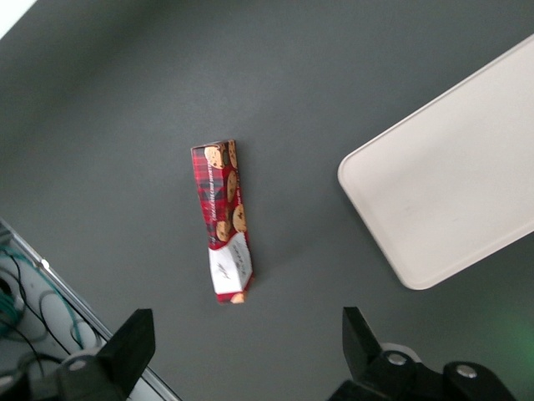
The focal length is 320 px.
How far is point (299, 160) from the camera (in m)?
0.510
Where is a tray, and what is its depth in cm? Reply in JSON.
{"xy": [450, 192], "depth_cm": 50.6}
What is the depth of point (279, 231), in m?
0.540
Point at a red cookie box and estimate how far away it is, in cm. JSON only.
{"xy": [221, 213], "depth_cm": 45.1}
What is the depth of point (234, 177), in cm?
49.2
